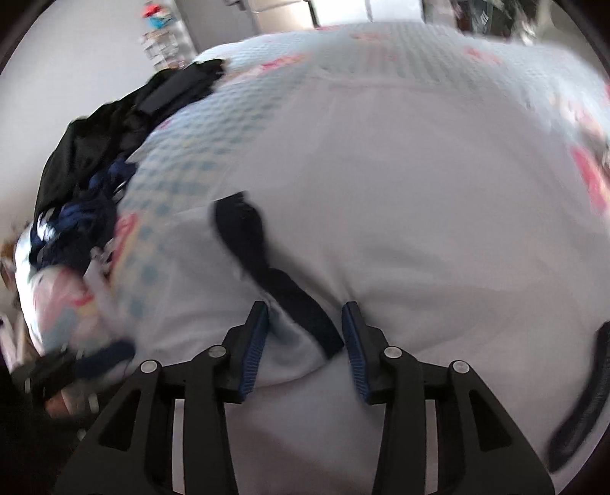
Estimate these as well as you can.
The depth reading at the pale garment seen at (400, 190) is 14.6 cm.
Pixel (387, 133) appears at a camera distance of 18.7 cm.
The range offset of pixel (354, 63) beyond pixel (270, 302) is 23.3 cm.
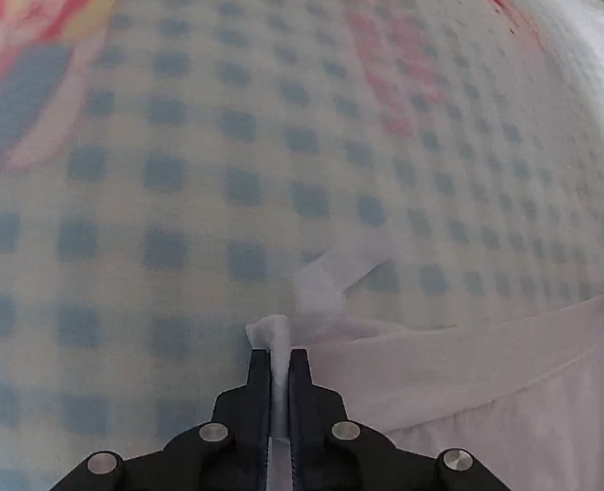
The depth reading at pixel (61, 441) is 7.1 cm.
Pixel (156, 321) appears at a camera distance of 9.4 cm.
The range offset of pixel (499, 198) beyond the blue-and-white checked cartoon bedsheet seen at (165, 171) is 7.3 cm.
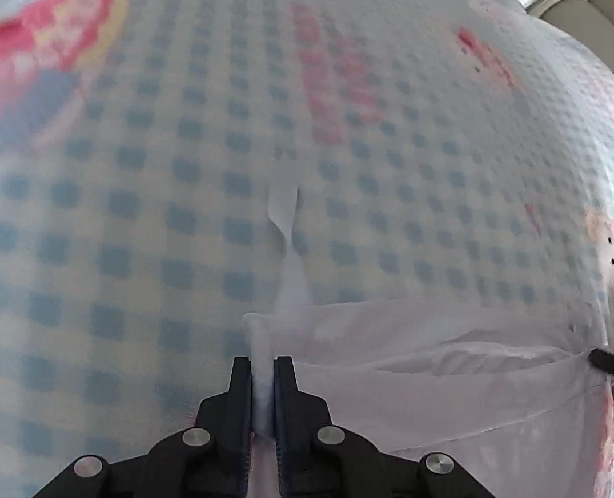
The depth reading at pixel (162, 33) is 19.9 cm.
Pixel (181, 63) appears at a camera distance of 19.2 cm.
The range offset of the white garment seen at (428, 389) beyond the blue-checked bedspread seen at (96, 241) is 3.0 cm.
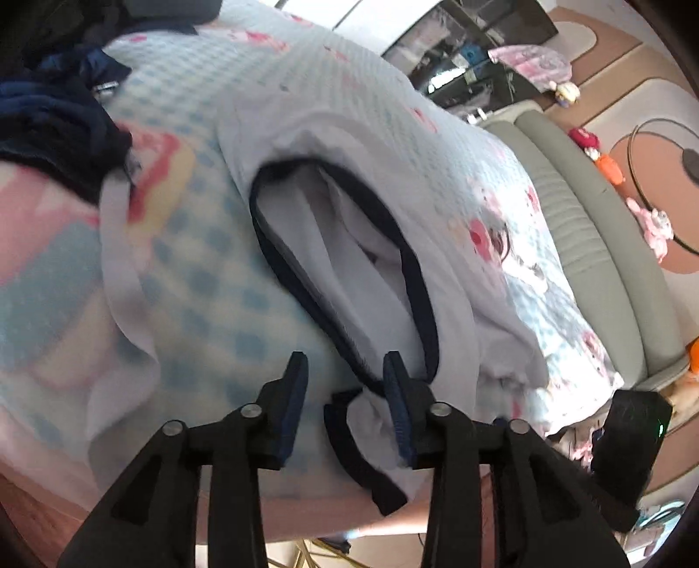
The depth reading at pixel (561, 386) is 37.5 cm.
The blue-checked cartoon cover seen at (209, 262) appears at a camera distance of 13.2 cm.
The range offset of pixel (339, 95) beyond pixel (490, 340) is 15.9 cm.
